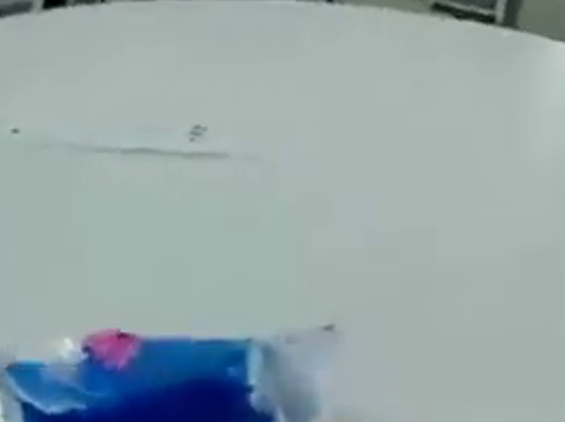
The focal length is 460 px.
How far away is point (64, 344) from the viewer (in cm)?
21.7

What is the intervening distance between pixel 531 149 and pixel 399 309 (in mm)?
258

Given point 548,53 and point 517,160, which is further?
point 548,53

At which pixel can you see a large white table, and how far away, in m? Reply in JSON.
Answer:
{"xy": [436, 206], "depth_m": 0.317}

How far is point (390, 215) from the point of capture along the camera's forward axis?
1.009ft

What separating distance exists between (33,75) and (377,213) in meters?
0.51

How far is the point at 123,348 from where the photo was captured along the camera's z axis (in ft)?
0.55

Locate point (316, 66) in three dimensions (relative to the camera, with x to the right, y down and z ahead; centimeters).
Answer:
(4.1, -17.5, 53.5)

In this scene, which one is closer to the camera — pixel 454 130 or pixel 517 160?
pixel 517 160

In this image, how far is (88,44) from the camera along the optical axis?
639 mm

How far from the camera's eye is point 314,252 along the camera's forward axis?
0.912 feet

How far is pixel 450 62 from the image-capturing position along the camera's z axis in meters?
0.58

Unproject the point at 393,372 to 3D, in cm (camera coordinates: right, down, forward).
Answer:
(5.4, 7.9, 21.0)

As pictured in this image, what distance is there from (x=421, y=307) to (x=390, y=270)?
0.105 feet

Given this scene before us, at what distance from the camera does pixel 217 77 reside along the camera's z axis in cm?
50.3

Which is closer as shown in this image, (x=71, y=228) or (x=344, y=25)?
(x=71, y=228)

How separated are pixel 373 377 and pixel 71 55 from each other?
61.1 cm

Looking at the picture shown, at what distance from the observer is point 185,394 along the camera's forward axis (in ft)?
0.44
